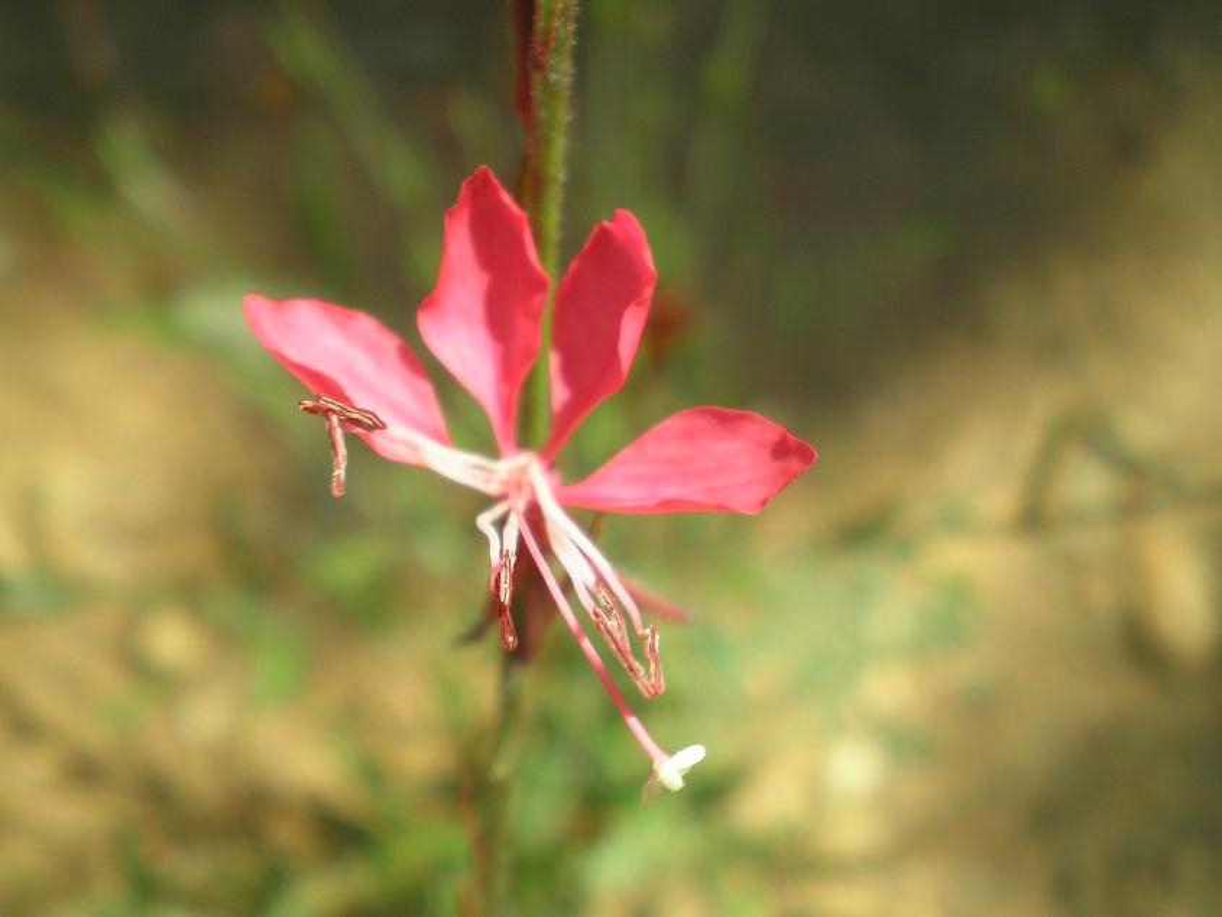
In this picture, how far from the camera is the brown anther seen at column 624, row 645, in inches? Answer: 3.1 inches
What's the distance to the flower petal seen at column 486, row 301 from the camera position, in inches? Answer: 3.1 inches
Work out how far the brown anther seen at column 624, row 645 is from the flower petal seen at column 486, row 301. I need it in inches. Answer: 0.7 inches
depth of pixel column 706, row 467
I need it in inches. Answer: 3.1 inches
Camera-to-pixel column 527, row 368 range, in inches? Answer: 3.2 inches
